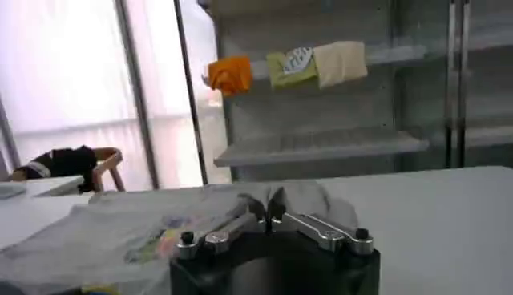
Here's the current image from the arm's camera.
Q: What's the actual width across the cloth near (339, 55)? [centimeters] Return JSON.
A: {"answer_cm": 18.8}
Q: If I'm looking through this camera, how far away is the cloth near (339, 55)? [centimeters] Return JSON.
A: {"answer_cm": 104.3}
